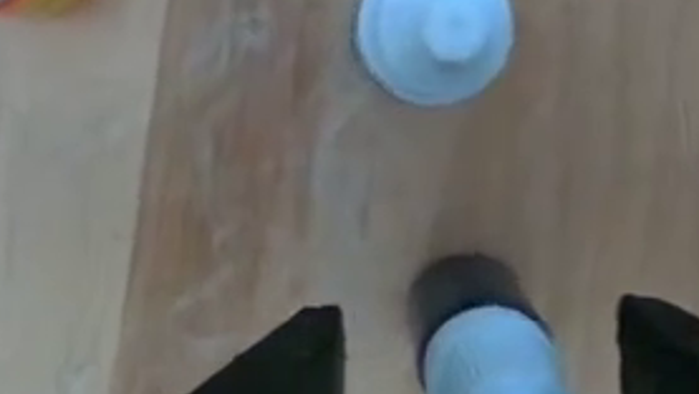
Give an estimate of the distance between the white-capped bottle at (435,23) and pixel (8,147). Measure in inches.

2.9

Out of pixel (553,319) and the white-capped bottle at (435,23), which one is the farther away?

pixel (553,319)

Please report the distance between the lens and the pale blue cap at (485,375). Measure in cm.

8.8

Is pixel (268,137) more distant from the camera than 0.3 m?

no

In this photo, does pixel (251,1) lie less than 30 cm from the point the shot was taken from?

yes

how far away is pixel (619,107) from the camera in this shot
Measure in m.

0.119

